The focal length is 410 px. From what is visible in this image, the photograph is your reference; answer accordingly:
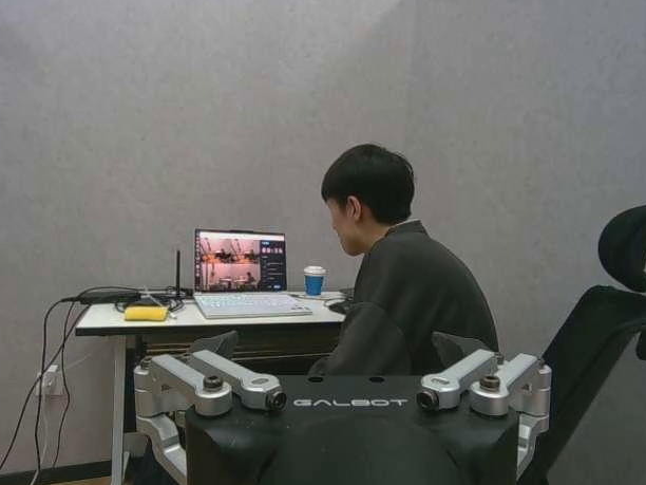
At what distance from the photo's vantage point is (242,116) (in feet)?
5.472

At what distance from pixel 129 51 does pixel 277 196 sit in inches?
30.17

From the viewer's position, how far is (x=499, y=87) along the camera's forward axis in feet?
4.620

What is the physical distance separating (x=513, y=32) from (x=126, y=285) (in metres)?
1.633

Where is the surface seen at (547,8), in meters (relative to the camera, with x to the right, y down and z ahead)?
(0.674, -0.703, 1.248)

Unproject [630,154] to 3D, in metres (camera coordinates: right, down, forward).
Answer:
(0.745, -0.213, 1.007)

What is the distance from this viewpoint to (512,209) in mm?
1333

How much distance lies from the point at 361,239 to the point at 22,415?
1437 mm

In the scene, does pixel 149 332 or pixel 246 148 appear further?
pixel 246 148

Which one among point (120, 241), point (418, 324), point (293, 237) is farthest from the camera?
point (293, 237)

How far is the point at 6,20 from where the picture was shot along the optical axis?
4.491 ft

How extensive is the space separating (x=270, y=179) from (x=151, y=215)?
49.3 cm

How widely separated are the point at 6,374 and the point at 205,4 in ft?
5.091

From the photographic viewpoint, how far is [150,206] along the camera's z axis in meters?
1.572

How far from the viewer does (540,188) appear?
123.5cm

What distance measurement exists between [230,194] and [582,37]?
4.148ft

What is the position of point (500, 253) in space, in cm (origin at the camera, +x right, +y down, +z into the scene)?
(58.5, 3.5, 136.7)

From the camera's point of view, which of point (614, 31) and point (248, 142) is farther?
point (248, 142)

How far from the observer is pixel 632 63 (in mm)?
1012

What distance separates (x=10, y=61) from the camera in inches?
54.35

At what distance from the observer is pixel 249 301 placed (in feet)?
4.644

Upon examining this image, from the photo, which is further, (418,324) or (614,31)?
(614,31)

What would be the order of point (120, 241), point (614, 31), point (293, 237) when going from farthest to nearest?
point (293, 237), point (120, 241), point (614, 31)
